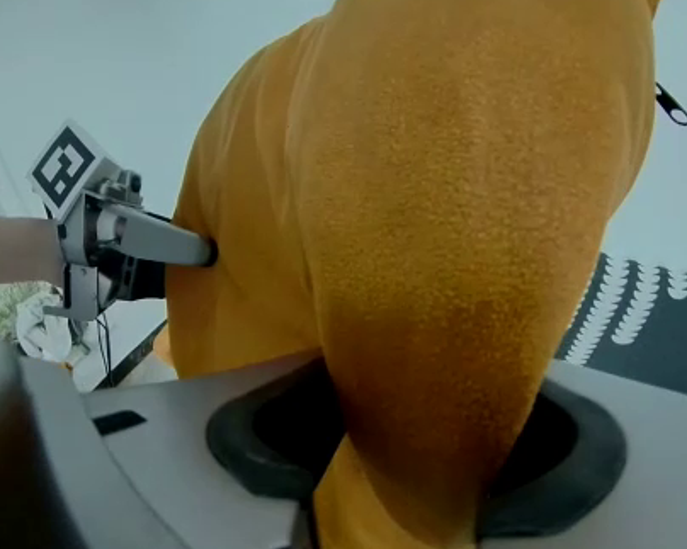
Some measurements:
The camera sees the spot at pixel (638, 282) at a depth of 279 mm.
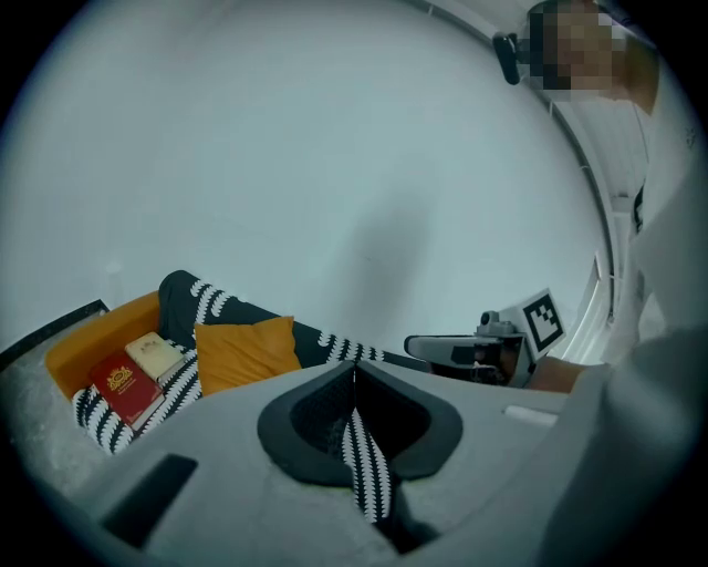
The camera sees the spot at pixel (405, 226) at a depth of 617 mm.
